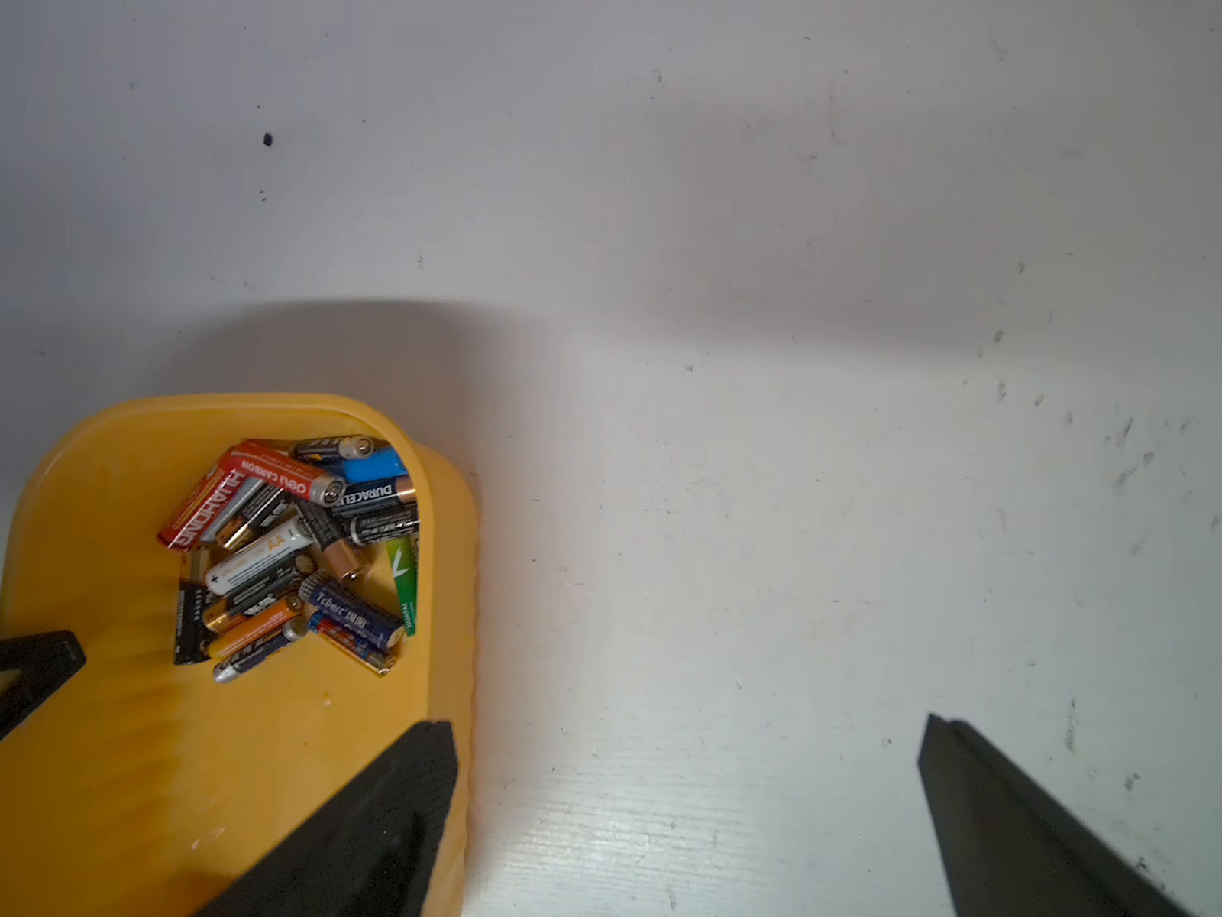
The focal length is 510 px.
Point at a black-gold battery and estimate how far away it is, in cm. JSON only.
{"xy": [389, 523], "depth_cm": 23.9}
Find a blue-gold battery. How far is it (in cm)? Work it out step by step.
Location: (349, 609)
Edge pixels: (302, 582), (397, 641)
Size in the image = sqrt((397 - 302)**2 + (641 - 582)**2) = 112 px
Actual size ~ 5.3 cm
Depth = focal length * actual size / size in the image = 510 * 5.3 / 112 = 24.1 cm
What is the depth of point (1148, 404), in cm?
24.5
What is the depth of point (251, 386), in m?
0.262
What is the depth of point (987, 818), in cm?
8.1
